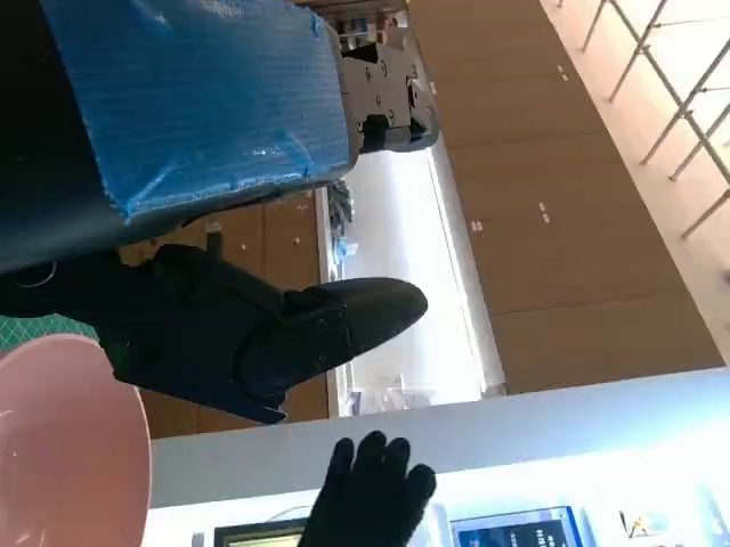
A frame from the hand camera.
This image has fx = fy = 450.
how far apart the surface at (696,245) and the surface at (165,489)
Reply in plain English.

A string stretched from the surface at (696,245) to the surface at (165,489) would measure 2.70 metres.

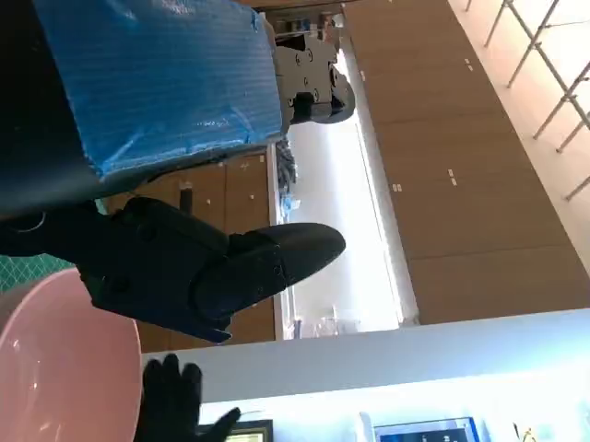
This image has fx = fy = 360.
how far apart the surface at (386,228) and the surface at (547,84)
Reply in plain English.

A string stretched from the surface at (386,228) to the surface at (547,84) would measure 2.00 metres.

